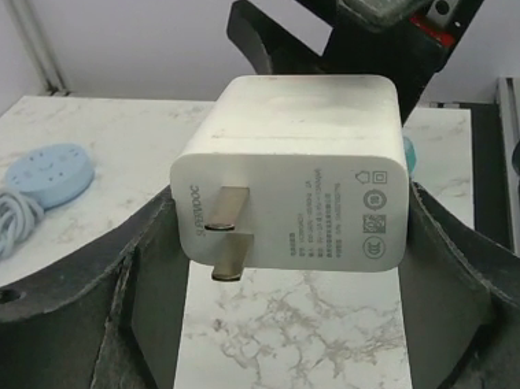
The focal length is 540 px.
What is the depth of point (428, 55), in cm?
21.7
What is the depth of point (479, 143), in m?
0.66
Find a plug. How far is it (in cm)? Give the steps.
Location: (291, 178)
Edges: (172, 183), (406, 168)
Size in the image = √((406 − 172)² + (183 − 168)²) = 234 px
Actual size ≈ 5.3 cm
Depth = focal length × actual size ÷ size in the image = 540 × 5.3 ÷ 234 = 12.2 cm
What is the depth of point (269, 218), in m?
0.12
